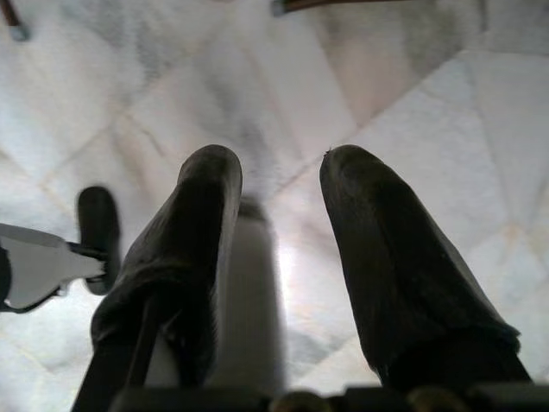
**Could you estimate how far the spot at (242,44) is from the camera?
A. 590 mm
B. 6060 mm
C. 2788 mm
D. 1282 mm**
A

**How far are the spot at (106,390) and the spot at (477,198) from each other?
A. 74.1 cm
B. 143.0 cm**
A

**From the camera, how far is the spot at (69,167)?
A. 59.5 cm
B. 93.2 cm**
A

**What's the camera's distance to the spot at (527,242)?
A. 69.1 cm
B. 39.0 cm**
A

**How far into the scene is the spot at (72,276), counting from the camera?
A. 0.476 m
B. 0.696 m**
A

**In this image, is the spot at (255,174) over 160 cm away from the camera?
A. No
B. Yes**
A

